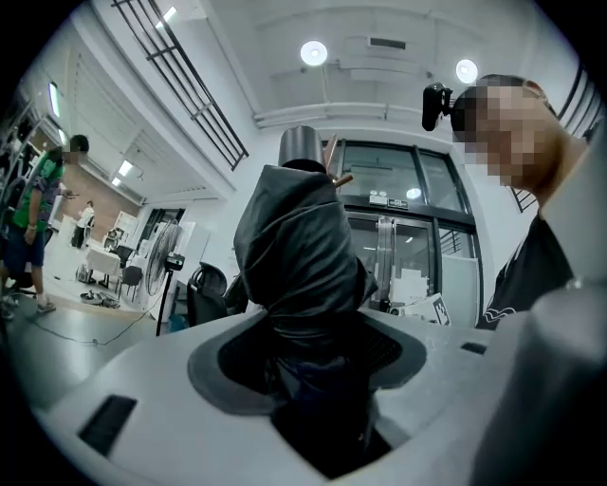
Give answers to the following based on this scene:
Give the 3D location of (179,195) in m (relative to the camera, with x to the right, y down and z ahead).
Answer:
(-3.297, -1.212, 2.966)

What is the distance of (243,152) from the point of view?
2.771 metres

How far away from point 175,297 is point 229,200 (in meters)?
1.845

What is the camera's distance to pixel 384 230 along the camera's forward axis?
1.926m

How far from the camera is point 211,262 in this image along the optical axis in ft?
6.684

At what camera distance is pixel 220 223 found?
2.291 m

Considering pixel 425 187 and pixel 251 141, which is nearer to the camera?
pixel 425 187

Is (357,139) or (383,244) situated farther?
(357,139)

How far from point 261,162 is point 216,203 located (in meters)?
1.220

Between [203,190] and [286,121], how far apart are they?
2.476 metres

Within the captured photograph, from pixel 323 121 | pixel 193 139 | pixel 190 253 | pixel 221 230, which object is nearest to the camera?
pixel 193 139

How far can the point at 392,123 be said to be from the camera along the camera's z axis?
2.361 m

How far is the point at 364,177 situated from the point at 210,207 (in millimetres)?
3093

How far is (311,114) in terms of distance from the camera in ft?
8.455

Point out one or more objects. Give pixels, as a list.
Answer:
- umbrella (298, 255)

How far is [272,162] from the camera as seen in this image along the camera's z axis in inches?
100.84

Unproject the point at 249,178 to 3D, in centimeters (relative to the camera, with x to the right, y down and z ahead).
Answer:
(-106.5, -120.3, 254.4)

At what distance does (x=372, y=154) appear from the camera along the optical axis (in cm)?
268.4
